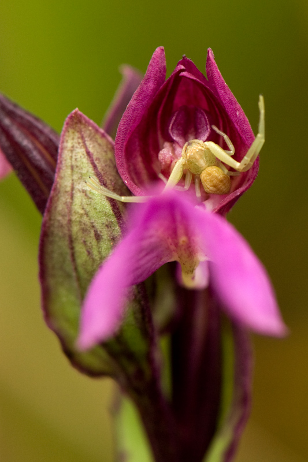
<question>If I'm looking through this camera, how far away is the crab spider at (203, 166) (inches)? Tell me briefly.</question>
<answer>From the viewpoint of this photo, the crab spider at (203, 166) is 2.1 in away.</answer>
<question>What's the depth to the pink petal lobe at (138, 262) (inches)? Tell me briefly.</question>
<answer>The range from the camera to the pink petal lobe at (138, 262) is 2.0 in.</answer>
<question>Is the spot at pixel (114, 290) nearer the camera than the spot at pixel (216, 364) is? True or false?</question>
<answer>True.</answer>
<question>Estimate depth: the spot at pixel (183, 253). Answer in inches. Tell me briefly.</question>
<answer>Along the camera's viewing axis, the spot at pixel (183, 253) is 2.1 in out.</answer>
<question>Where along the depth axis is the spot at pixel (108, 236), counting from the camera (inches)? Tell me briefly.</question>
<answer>The spot at pixel (108, 236) sits 2.2 in from the camera.</answer>
